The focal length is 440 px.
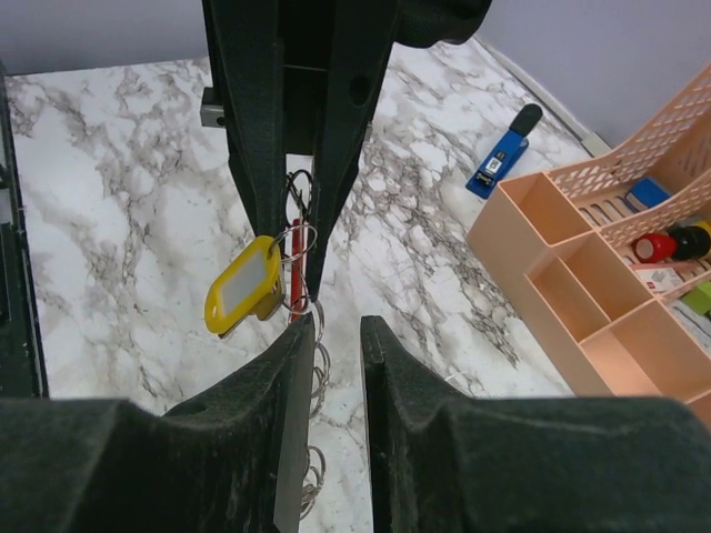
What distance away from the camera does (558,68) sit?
2.259 ft

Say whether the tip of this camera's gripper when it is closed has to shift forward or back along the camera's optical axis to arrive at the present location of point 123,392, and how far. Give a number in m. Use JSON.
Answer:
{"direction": "forward", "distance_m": 0.193}

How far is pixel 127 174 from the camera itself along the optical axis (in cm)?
46.4

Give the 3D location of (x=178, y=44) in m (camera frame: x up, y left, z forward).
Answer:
(0.319, 0.256, 0.617)

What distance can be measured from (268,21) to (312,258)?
0.079 metres

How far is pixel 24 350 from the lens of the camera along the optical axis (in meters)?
0.347

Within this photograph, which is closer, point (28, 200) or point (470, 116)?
point (28, 200)

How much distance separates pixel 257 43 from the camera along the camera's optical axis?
13.8 cm

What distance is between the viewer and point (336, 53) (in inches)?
5.60

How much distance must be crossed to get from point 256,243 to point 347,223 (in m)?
0.326

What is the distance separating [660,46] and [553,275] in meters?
0.371

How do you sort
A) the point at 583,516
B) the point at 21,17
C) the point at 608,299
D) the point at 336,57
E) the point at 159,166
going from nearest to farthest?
the point at 583,516, the point at 336,57, the point at 608,299, the point at 159,166, the point at 21,17

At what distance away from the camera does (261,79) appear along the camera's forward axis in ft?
0.471

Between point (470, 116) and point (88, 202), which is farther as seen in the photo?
point (470, 116)

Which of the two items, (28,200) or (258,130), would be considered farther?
(28,200)

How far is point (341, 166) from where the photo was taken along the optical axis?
6.18 inches

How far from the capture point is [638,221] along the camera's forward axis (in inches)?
18.09

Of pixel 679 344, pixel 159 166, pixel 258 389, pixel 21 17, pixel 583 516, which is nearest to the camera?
pixel 583 516

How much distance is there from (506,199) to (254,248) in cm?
32.4

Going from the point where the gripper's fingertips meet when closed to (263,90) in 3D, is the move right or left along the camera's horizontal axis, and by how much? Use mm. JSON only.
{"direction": "left", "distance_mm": 24}

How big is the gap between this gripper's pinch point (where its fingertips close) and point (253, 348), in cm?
25.2

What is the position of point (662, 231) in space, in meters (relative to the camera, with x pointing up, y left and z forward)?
(0.047, -0.386, 0.547)

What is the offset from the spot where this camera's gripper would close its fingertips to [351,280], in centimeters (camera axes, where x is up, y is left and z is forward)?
(0.6, -0.1, 28.9)

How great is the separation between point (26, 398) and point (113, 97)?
1.213 ft

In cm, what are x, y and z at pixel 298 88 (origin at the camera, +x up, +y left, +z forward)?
(7.0, 2.3, 16.9)

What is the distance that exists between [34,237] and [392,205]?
0.360m

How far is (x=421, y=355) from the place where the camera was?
406mm
